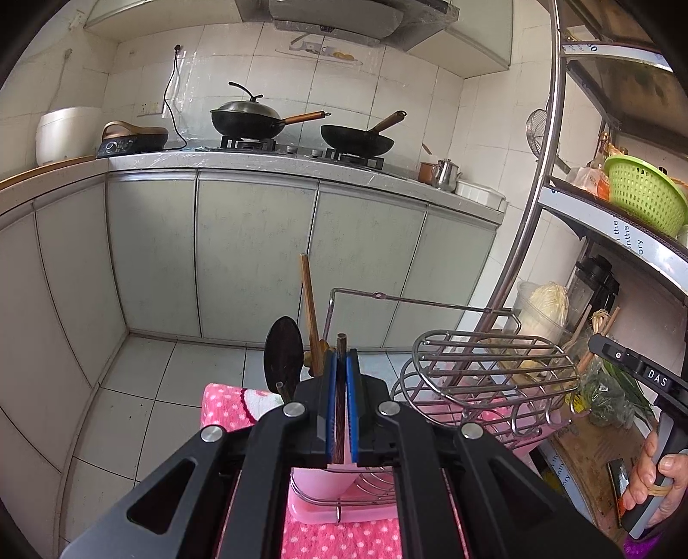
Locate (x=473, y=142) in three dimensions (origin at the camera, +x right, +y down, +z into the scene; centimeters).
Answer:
(68.8, -77.8, 110.0)

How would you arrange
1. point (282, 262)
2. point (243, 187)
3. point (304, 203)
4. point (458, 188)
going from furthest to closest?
point (458, 188)
point (282, 262)
point (304, 203)
point (243, 187)

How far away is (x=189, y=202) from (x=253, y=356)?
66.6cm

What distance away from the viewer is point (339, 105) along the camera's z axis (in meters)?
1.11

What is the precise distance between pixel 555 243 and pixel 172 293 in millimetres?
1411

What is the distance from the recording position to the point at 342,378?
0.11 m

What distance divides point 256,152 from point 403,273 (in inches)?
27.35

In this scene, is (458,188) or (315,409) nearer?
(315,409)

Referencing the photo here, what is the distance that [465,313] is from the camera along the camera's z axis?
118.2cm

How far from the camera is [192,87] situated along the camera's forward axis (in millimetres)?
876

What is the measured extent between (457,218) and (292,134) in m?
0.88

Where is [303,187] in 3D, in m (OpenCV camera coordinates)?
(-0.118, -0.325, 0.778)

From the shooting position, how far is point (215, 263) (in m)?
0.84

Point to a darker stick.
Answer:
(341, 389)

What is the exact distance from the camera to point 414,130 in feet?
4.02

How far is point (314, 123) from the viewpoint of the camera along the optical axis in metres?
1.13

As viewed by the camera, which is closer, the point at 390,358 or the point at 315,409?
the point at 315,409

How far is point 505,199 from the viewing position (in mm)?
930
